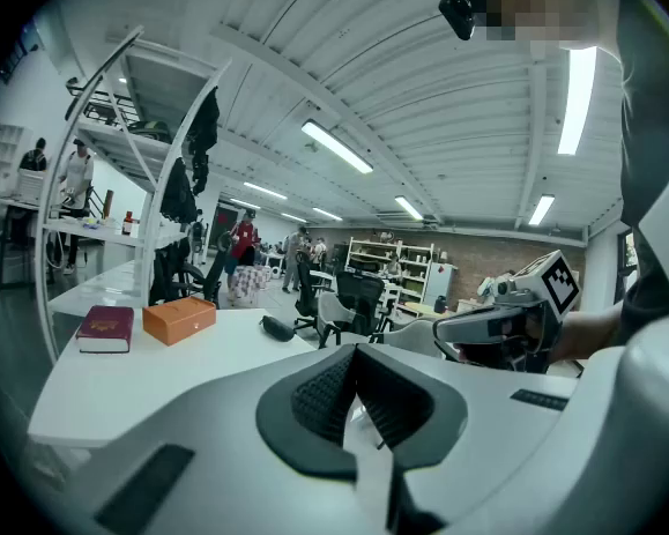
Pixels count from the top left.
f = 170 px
The real-world distance between point [350, 156] and the case seen at [277, 327] is approximately 2.32 m.
From the viewpoint of this photo, the case seen at [277, 327] is 0.68 m away.
Looking through the camera, point [255, 176] is about 4.25 m away.
Between point [350, 156] and point [450, 179], the one closer to the camera is point [350, 156].
